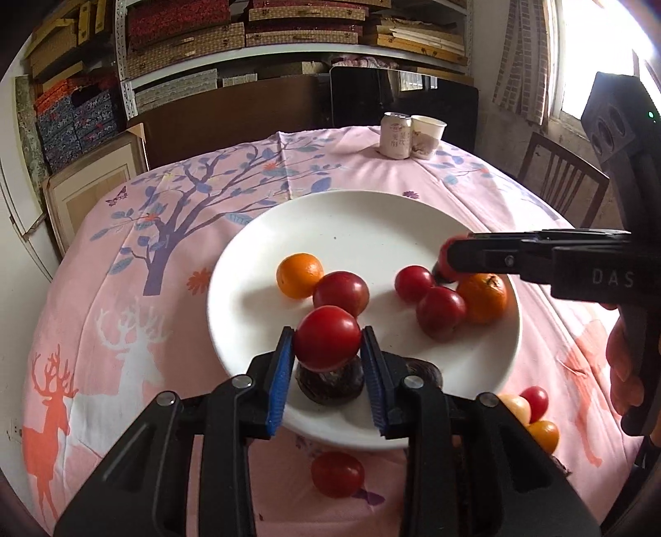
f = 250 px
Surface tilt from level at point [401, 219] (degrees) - 37°
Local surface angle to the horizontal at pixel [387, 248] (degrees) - 3°
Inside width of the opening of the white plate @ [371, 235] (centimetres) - 24 cm
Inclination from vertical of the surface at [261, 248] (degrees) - 53°
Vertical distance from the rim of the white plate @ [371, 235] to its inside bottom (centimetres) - 3 cm
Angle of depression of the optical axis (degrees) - 46°
